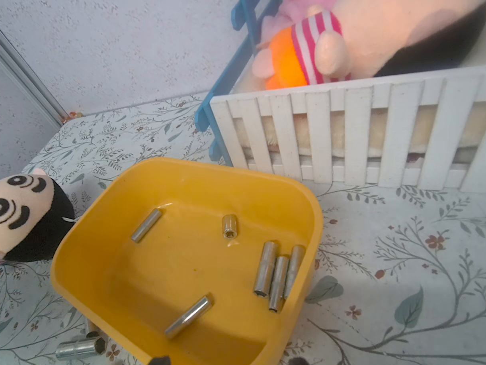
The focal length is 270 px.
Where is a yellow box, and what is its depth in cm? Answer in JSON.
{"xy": [130, 283], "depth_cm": 30.1}
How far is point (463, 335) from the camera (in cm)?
17.9
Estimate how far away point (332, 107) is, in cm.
22.6
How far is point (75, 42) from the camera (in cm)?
58.3
